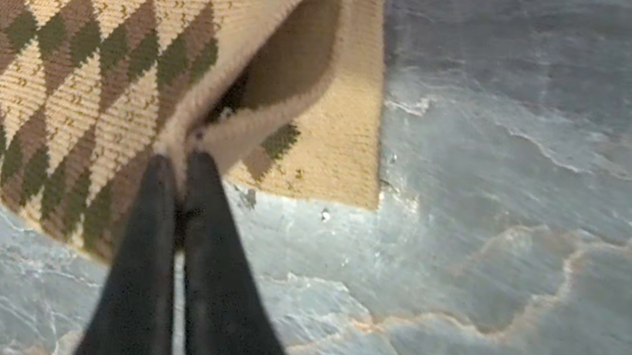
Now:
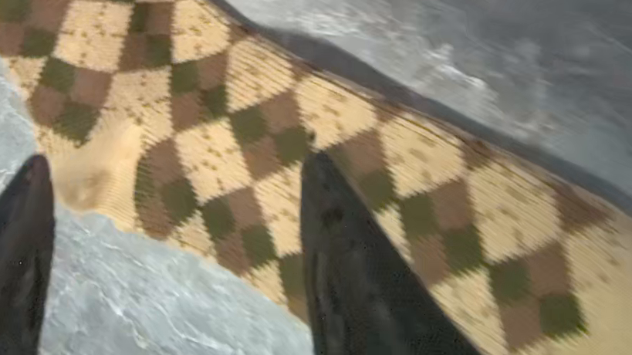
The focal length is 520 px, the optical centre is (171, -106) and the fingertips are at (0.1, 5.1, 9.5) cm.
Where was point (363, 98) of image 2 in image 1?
out of view
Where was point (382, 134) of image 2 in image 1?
out of view
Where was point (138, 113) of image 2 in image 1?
out of view
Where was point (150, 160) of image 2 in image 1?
out of view
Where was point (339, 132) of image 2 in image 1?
[57, 3]
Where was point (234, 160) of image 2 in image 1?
out of view
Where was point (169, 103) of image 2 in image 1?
out of view
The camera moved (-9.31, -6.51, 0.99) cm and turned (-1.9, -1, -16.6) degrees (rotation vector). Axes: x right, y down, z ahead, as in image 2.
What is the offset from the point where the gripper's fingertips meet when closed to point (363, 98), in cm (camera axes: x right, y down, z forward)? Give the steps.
Same point in image 1: out of view, so can't triangulate
Depth by eye ≈ 18.0 cm
Right of the camera ≈ 6.6 cm
Down from the camera ≈ 6.6 cm
Offset = (right, down, depth) - fingertips = (6.6, 6.6, 18.0) - (0.1, 5.1, 9.5) = (6.5, 1.5, 8.5) cm
Between the fingers? no
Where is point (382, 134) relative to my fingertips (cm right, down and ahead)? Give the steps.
Same point in image 1: out of view, so can't triangulate
Depth by eye ≈ 17.8 cm
Right of the camera ≈ 7.2 cm
Down from the camera ≈ 7.7 cm
Offset = (right, down, depth) - fingertips = (7.2, 7.7, 17.8) - (0.1, 5.1, 9.5) = (7.1, 2.6, 8.3) cm
Between the fingers? no
